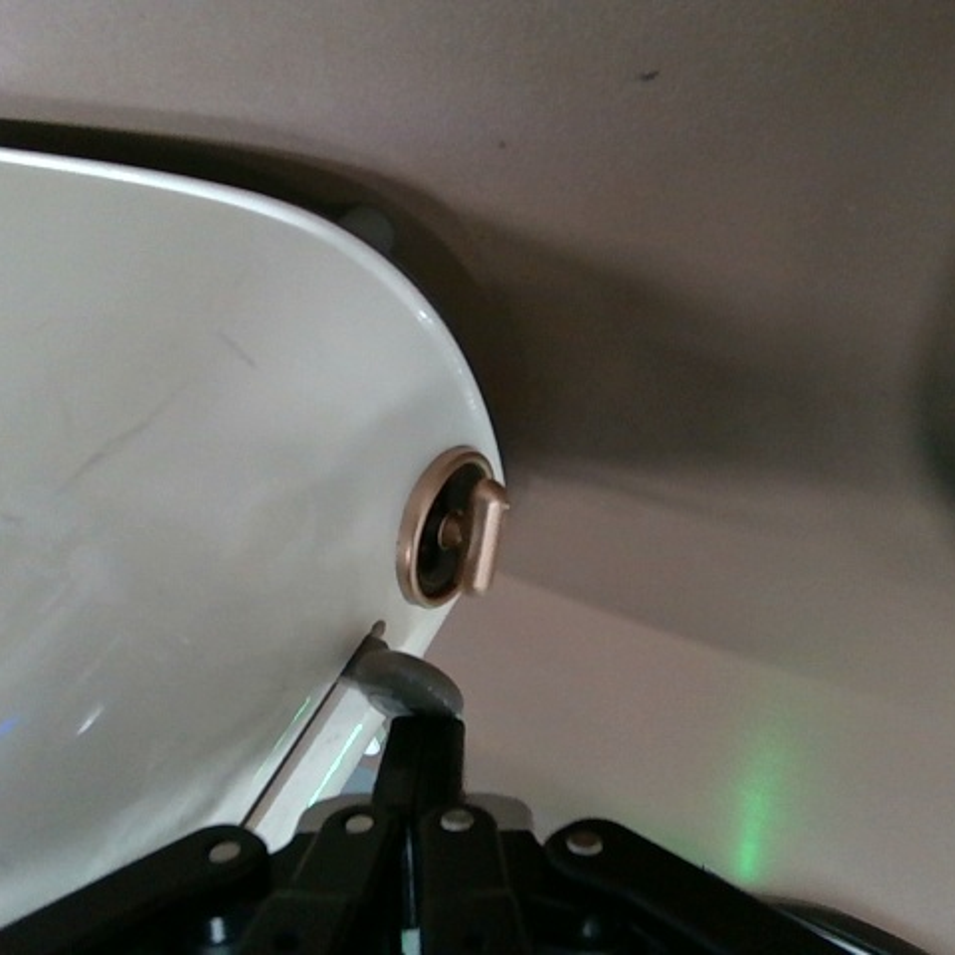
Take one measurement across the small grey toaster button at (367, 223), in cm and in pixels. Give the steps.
True size ~ 1.3 cm
Edges: (348, 211), (395, 242)
Apparent size = sqrt((395 - 348)**2 + (242 - 211)**2) = 56 px
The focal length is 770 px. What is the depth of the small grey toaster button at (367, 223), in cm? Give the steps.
Distance from the camera = focal length * true size / apparent size = 770 * 1.3 / 56 = 17.9 cm
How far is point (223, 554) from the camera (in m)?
0.13
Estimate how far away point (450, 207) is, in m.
0.17
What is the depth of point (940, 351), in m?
0.14
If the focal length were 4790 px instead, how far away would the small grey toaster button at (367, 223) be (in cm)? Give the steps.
Distance from the camera = focal length * true size / apparent size = 4790 * 1.3 / 56 = 111.2 cm
